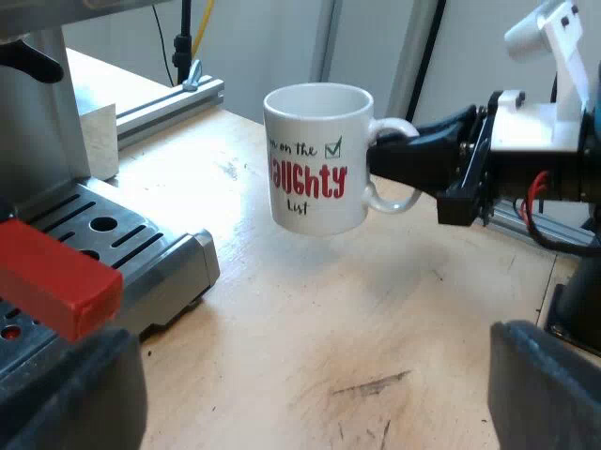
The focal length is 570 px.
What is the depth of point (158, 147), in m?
0.648
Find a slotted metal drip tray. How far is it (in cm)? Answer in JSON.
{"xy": [167, 266], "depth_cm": 39.8}
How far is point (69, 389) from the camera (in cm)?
9.0
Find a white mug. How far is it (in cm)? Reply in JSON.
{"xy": [322, 127], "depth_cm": 38.4}
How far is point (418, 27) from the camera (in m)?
1.305
